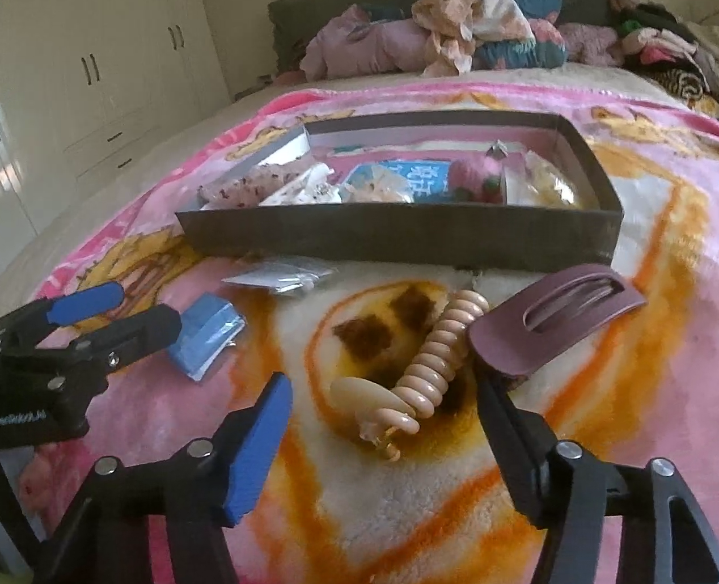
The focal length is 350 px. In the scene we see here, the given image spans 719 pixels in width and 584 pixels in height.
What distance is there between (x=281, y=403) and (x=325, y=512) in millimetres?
45

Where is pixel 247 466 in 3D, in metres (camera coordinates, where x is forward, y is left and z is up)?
(0.075, 0.028, -0.043)

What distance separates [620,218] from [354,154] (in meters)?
0.287

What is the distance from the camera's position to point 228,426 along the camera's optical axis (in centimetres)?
8.5

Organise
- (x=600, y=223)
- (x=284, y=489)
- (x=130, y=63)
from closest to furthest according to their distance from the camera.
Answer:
(x=284, y=489), (x=600, y=223), (x=130, y=63)

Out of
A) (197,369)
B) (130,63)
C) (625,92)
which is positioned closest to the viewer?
(197,369)

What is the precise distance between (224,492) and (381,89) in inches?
28.99

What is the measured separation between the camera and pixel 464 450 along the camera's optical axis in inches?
4.44

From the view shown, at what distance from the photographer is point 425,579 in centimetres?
8.2

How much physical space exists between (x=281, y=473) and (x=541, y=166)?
8.61 inches

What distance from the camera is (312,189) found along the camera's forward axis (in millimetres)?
240

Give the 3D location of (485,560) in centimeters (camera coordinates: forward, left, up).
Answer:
(8.2, -3.9, -8.7)

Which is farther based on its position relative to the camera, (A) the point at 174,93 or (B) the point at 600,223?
(A) the point at 174,93

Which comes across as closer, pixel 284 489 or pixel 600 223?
pixel 284 489

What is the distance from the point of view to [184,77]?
2062mm

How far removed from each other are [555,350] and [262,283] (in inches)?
5.57

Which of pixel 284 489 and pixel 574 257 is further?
pixel 574 257

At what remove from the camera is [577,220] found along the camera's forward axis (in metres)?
0.141

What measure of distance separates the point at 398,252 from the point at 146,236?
0.284m

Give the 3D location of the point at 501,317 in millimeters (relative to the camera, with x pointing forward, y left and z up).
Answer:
(122, -53, -9)

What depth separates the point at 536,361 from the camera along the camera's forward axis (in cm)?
10.8

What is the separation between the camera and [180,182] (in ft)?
1.454

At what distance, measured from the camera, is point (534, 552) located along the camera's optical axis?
0.078 metres
